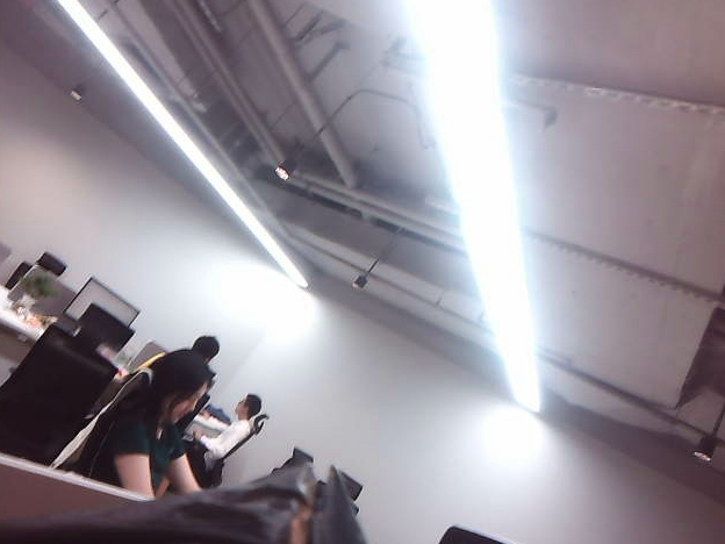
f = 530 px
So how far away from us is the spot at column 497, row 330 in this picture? 404 cm
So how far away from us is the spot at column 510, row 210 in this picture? 264 cm
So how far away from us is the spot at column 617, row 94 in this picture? 181 cm
